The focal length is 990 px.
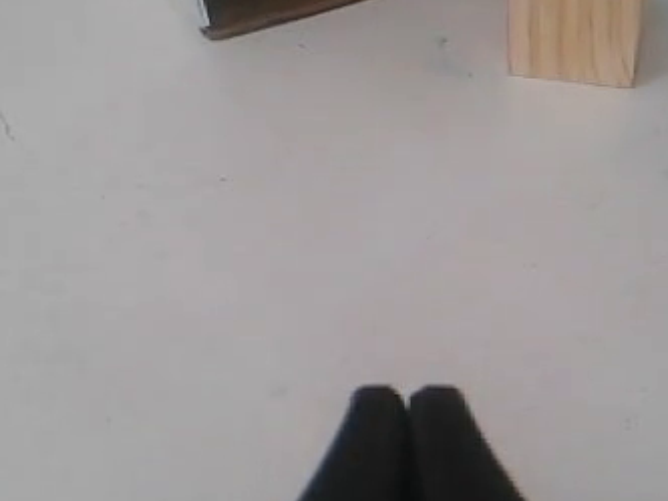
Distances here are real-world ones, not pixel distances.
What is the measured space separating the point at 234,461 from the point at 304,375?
0.038 metres

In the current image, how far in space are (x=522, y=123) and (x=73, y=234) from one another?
7.64 inches

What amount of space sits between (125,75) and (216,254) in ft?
0.496

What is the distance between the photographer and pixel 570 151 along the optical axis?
41.1 cm

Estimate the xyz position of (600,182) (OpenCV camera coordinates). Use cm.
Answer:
(10.8, -2.8, 39.4)

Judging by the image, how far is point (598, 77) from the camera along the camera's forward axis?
17.52 inches

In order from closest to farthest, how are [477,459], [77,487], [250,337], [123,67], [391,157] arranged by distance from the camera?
[477,459]
[77,487]
[250,337]
[391,157]
[123,67]

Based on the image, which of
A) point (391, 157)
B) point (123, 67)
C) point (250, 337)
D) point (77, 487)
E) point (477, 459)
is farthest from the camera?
point (123, 67)

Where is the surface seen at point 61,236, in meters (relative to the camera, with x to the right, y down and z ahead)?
(-0.106, -0.006, 0.394)

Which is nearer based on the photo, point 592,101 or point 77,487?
point 77,487

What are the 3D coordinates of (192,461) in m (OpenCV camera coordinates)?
(-0.042, 0.063, 0.305)

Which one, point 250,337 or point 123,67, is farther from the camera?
point 123,67

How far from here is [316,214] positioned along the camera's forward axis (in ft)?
1.288

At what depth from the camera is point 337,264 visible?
368 millimetres

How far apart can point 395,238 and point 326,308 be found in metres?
0.045

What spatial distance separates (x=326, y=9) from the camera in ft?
1.723

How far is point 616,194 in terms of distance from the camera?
1.271 feet

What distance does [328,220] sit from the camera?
389 millimetres

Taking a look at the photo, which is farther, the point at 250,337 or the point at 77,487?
the point at 250,337

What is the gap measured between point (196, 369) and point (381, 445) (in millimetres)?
239

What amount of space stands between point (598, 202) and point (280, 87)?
166 mm

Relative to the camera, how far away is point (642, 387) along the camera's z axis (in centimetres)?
31.1

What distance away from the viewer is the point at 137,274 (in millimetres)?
372
